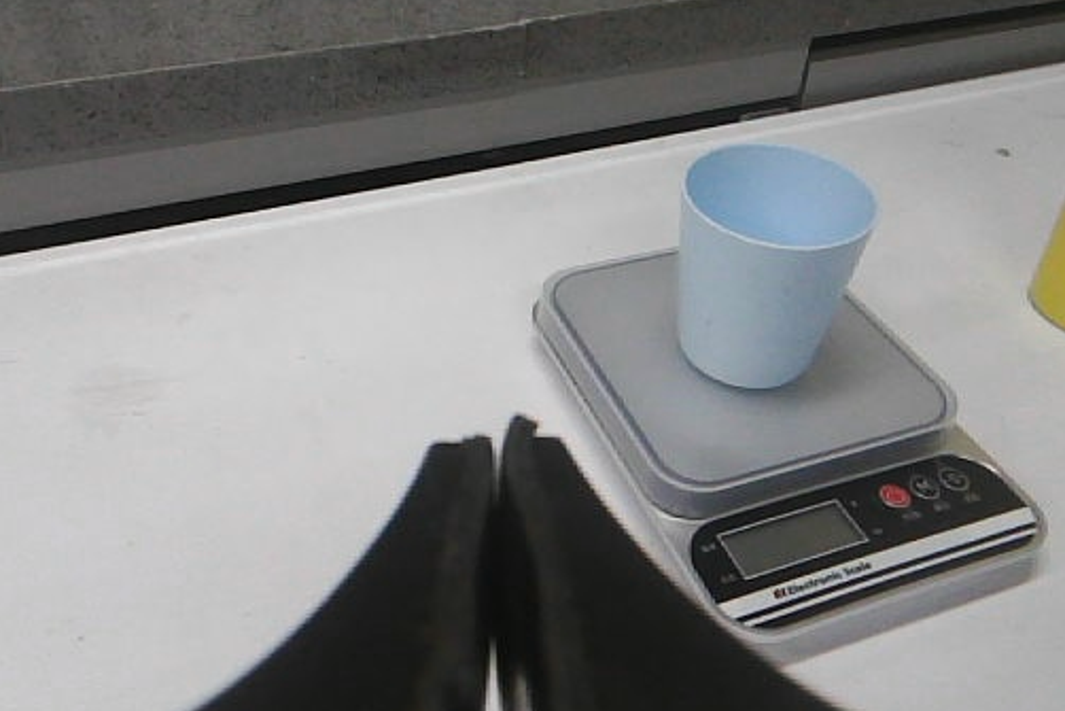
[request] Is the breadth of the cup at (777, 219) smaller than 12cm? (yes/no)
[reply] Yes
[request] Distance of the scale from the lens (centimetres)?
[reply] 41
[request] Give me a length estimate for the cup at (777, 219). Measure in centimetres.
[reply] 10
